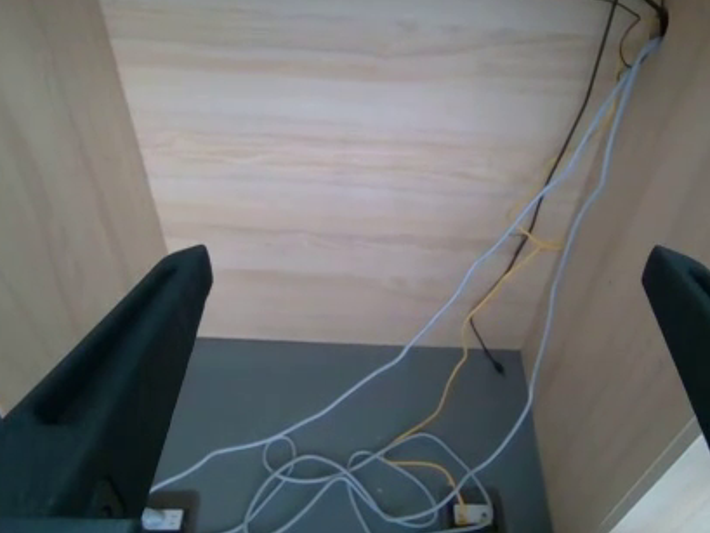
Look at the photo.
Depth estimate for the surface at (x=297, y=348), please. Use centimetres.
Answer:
Roughly 129.9 centimetres.
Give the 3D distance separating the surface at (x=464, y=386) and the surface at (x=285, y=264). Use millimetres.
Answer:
About 459 millimetres apart.
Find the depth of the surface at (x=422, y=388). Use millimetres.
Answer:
Approximately 1237 millimetres.
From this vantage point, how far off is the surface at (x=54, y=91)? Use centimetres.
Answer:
The depth is 71.2 centimetres.
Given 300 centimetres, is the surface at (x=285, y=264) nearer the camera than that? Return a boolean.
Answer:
true
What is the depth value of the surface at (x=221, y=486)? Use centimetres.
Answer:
The camera is 110.0 centimetres from the surface at (x=221, y=486).
